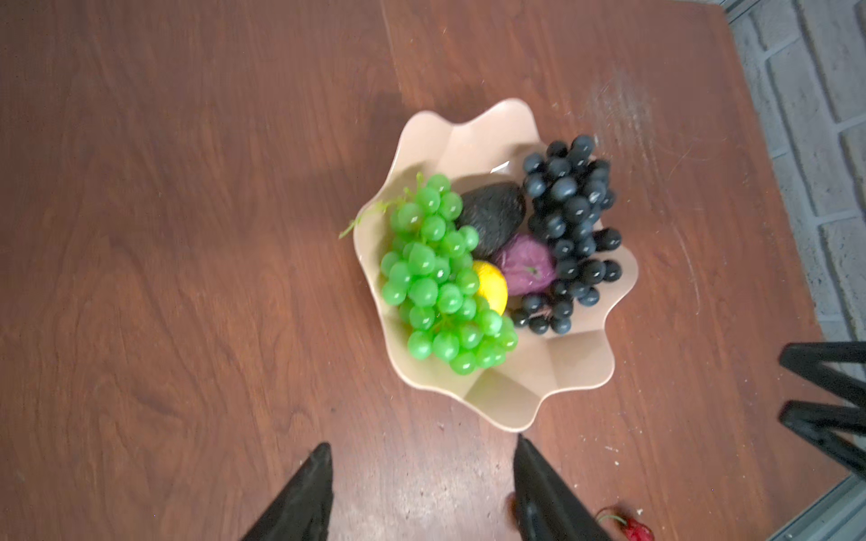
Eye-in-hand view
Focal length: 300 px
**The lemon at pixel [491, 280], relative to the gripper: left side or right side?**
right

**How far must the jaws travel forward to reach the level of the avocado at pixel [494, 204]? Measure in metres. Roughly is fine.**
0.19

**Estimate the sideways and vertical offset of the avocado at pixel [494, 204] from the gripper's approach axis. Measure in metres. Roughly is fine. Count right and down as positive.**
[0.06, -0.03]

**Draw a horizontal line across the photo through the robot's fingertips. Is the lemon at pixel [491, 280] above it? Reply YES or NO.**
YES

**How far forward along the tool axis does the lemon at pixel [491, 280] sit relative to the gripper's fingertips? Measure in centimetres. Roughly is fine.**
16

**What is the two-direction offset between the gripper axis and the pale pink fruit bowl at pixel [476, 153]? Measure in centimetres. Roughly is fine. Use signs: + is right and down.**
[5, -6]

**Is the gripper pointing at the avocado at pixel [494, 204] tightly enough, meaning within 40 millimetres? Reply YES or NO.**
NO

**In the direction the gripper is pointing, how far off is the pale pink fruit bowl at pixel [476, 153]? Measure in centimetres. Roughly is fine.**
24

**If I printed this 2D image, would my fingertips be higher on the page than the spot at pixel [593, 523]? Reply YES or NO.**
YES

